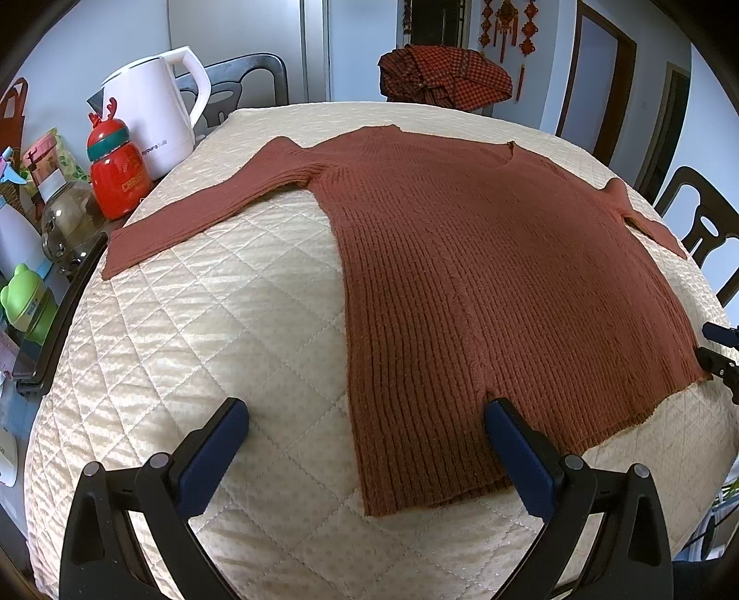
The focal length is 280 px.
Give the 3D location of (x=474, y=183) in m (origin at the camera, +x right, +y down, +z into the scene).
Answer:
(0.102, -0.125, 0.231)

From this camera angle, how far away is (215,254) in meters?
0.174

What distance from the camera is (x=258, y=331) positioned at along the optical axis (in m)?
0.136

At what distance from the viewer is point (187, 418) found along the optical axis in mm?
104

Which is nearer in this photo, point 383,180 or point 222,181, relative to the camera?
point 383,180

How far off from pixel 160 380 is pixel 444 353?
140 mm

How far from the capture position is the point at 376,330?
0.420 ft

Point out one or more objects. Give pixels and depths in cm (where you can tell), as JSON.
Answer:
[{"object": "white kettle", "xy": [153, 115]}, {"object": "cream quilted table", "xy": [221, 323], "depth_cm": 13.8}, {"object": "rust-brown ribbed sweater", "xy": [485, 276], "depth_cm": 15.2}, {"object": "folded red checked garment", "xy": [443, 74]}]

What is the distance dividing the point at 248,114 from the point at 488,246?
0.617 meters

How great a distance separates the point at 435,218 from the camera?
0.187m

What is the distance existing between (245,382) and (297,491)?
5.4cm

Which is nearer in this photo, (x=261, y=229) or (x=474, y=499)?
(x=474, y=499)

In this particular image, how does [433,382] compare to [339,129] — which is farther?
[339,129]

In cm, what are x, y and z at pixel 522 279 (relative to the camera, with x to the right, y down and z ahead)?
(9.5, -2.3, 15.3)

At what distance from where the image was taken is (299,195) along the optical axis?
222 millimetres

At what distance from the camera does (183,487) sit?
54 mm

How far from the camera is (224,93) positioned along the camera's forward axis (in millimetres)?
536

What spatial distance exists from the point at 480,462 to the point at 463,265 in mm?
108
